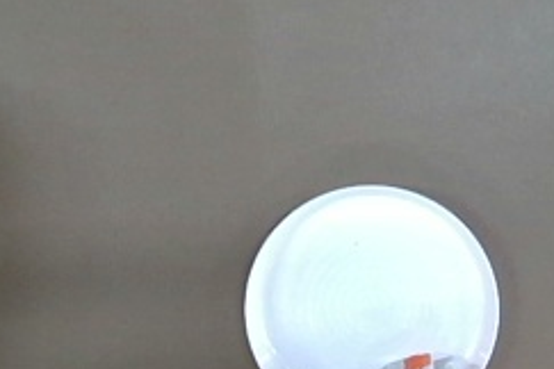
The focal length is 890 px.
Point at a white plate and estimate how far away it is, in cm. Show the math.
Location: (370, 276)
Edge pixels: (245, 310), (498, 310)
Span in the image = 498 − 245 = 253 px
Actual span ≈ 18.4 cm
Distance = focal length × actual span / span in the image = 890 × 18.4 / 253 = 64.7 cm
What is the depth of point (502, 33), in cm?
63.0
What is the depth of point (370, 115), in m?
0.641
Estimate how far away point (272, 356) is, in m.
0.652
